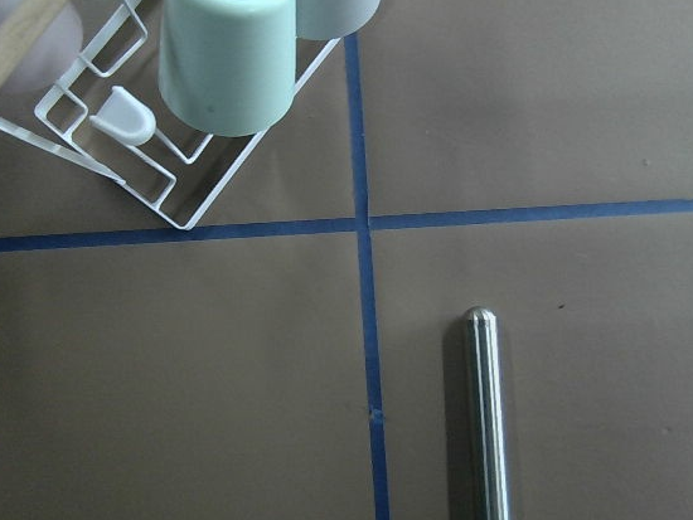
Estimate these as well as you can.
Find a cup rack and give the pixel. Write "N/A" for anything that's not in the picture.
Answer:
x=202, y=194
